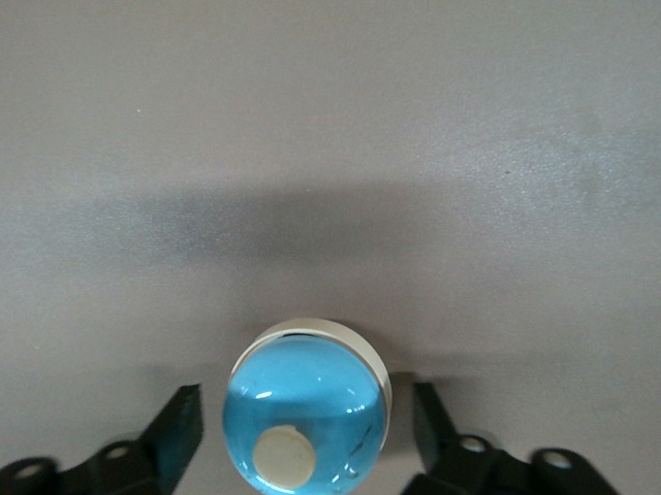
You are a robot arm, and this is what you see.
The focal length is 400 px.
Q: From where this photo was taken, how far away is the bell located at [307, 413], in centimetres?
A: approx. 13 centimetres
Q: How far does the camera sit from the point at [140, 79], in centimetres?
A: approx. 16 centimetres
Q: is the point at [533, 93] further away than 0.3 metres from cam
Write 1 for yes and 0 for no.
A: 0
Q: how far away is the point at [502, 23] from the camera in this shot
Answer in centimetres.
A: approx. 14 centimetres
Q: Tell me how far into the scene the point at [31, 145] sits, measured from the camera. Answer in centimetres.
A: approx. 17 centimetres
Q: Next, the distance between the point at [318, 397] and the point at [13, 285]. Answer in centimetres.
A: approx. 16 centimetres
